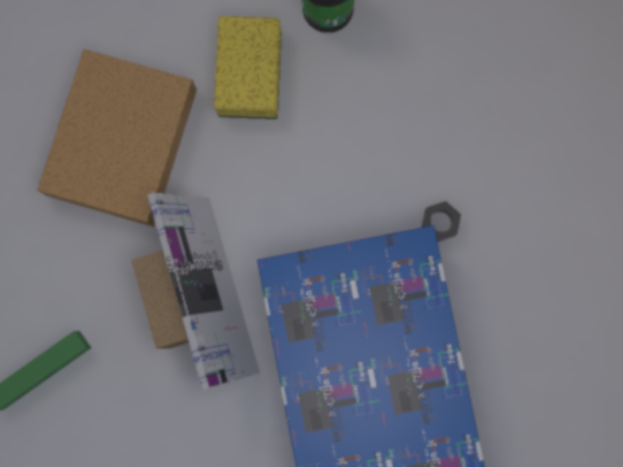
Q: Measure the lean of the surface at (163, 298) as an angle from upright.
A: roughly 90 degrees
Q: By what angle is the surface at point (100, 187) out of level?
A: roughly 0 degrees
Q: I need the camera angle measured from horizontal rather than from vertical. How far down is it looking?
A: roughly 82 degrees
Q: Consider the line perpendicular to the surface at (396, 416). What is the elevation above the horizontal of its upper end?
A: roughly 90 degrees
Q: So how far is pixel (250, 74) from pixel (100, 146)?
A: roughly 15.0 cm
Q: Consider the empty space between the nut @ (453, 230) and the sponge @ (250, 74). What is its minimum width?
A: roughly 16.2 cm
